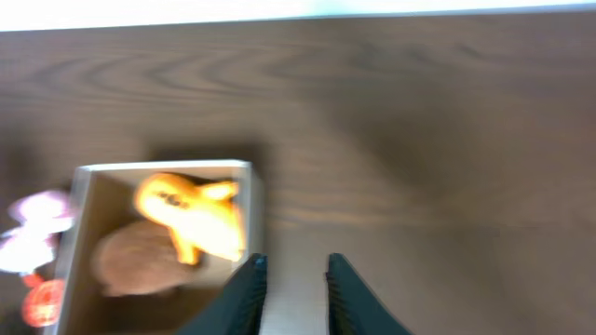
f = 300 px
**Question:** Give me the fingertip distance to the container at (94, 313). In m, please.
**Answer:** approx 0.363 m

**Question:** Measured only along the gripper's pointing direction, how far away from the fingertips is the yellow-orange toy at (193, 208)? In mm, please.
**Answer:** 222 mm from the fingertips.

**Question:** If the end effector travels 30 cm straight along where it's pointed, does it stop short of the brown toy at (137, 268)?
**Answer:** no

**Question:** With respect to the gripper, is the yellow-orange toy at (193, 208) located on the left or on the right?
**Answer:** Pretty sure it's left.

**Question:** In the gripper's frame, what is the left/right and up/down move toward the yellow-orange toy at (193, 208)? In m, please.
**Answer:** Move the gripper 0.118 m left and 0.117 m down.

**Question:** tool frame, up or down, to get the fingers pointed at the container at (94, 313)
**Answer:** In the gripper's frame, the vertical direction toward the container at (94, 313) is down.

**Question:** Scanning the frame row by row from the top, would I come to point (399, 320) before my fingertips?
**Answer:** No.

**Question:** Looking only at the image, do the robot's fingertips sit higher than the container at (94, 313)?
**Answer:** Yes.

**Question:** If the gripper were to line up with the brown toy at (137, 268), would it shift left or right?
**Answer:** Going by the photo, left.

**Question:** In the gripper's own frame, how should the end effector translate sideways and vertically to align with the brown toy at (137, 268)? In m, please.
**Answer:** Aligning the claw with the brown toy at (137, 268) in the tool frame takes 0.172 m left and 0.164 m down.

